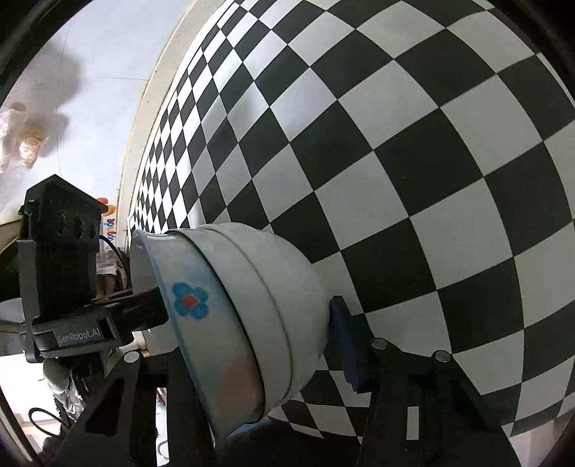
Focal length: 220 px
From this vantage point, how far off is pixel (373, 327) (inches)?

About 4.2 inches

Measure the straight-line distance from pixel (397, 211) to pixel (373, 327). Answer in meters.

About 0.061 meters

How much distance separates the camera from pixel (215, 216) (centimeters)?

About 19.4 centimeters

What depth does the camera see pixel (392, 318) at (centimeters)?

About 9.7 centimeters

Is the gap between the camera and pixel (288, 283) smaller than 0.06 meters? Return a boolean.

False

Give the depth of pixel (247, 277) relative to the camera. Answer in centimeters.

About 8.9 centimeters

